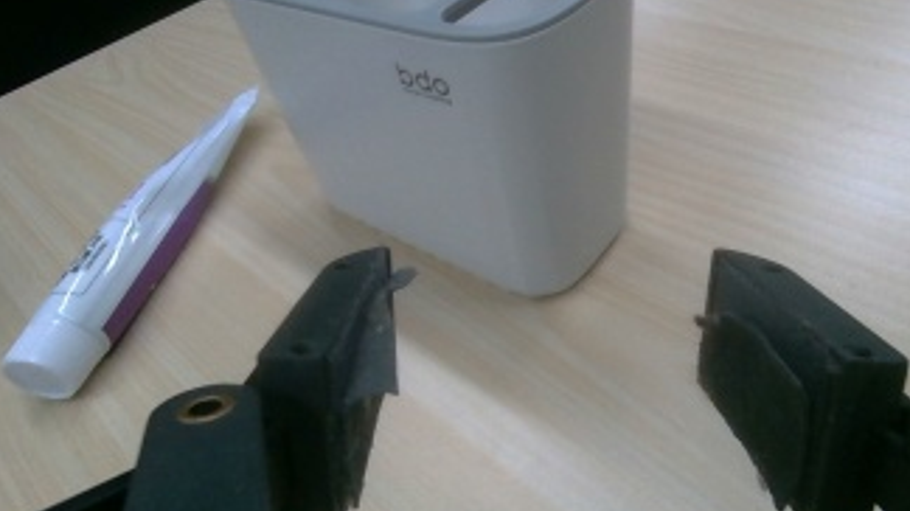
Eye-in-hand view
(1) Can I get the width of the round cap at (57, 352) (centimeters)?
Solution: It's about 2.7 centimeters across.
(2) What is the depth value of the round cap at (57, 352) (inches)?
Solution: Approximately 9.0 inches.
